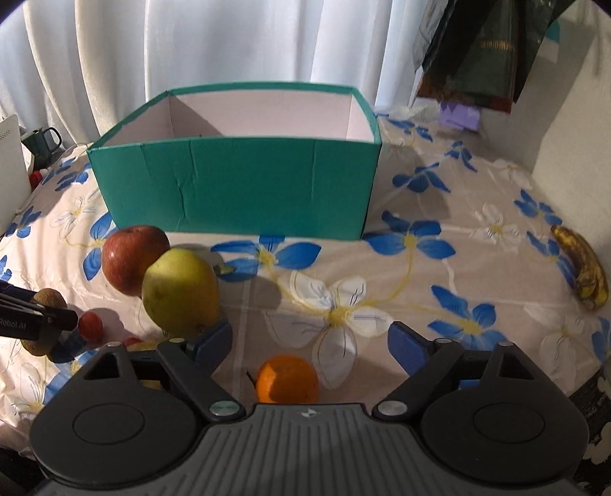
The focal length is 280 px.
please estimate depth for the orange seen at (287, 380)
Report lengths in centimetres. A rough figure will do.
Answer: approx. 15 centimeters
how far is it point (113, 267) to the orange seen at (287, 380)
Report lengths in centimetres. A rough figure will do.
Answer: approx. 16 centimeters
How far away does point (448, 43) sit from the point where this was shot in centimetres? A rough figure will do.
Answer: approx. 29 centimeters
